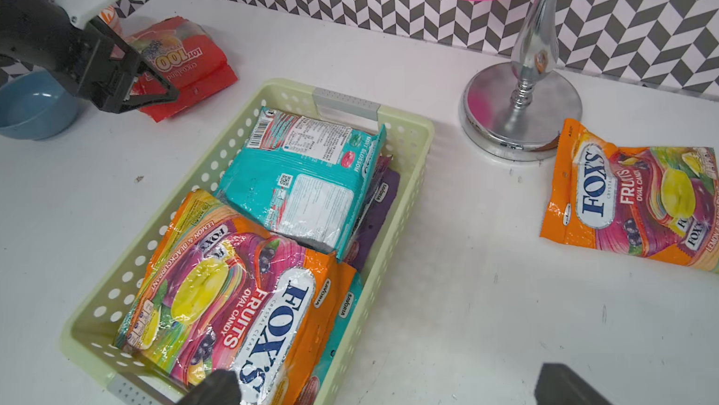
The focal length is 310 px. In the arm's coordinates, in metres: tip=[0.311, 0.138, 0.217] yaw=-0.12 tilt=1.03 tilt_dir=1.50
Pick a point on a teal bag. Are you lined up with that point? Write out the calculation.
Teal bag: pixel (301, 176)
Going straight down, the gripper lands at: (393, 400)
Error right in the picture ≈ -0.085 m
Error up in the picture ≈ 0.175 m
Picture right, in the arm's axes = (cos(yaw), sin(yaw)) = (cos(-0.12), sin(-0.12)) = (0.993, -0.120)
Picture up, in the arm's axes = (-sin(yaw), cos(yaw)) = (0.120, 0.993)
Move = error right * picture right + error up * picture up = -0.085 * (0.993, -0.120) + 0.175 * (0.120, 0.993) = (-0.063, 0.184) m
New position = tip + move = (0.311, 0.138) + (-0.063, 0.184) = (0.248, 0.322) m
Distance to move = sqrt((-0.063)^2 + 0.184^2) = 0.194 m
Lined up (within 0.02 m)? 0.194 >= 0.02, so no
